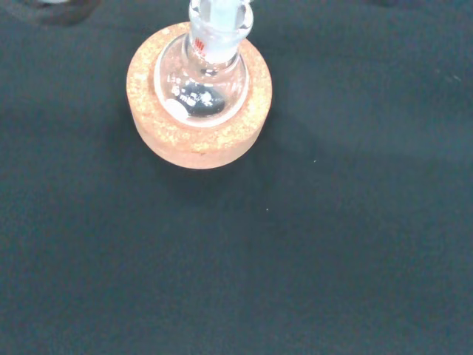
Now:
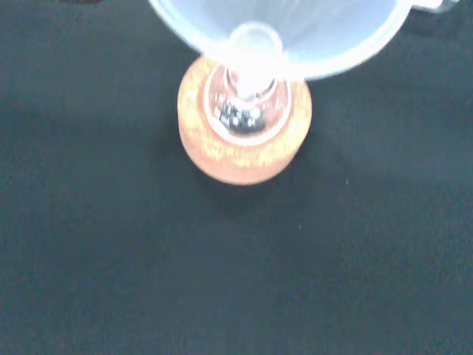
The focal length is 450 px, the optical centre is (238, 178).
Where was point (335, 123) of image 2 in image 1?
[298, 100]
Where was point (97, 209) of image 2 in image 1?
[47, 204]
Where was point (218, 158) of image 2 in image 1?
[174, 144]
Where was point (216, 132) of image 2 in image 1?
[170, 116]
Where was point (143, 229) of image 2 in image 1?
[99, 222]
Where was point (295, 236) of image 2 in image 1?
[261, 220]
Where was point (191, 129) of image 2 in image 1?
[142, 114]
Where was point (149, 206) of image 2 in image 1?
[105, 198]
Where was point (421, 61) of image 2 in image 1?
[383, 32]
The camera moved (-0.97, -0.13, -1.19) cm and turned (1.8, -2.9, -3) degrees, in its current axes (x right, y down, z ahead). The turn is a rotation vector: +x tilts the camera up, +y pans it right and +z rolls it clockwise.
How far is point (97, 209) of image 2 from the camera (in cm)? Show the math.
Same point in image 1: (47, 204)
Lens distortion: small
Corrected for the turn = (47, 204) rotated by (-1.8, 2.9, 3) degrees = (72, 208)
Disparity in x = 72 - 97 = -25 px
Pixels from centre = 72 - 238 = -166 px
Depth = (focal length * move right - pixels from centre * move ahead) / disparity = (450 * (-0.97) - (-166) * (-1.19)) / (-25) = (-436.5 - 197.54) / (-25) = -634.04 / (-25) = 25.4 cm
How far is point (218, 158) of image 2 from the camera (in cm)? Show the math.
Same point in image 1: (174, 144)
Lens distortion: small
Corrected for the turn = (174, 144) rotated by (-1.8, 2.9, 3) degrees = (199, 156)
Disparity in x = 199 - 218 = -19 px
Pixels from centre = 199 - 238 = -39 px
Depth = (focal length * move right - pixels from centre * move ahead) / disparity = (450 * (-0.97) - (-39) * (-1.19)) / (-19) = (-436.5 - 46.41) / (-19) = -482.91 / (-19) = 25.4 cm
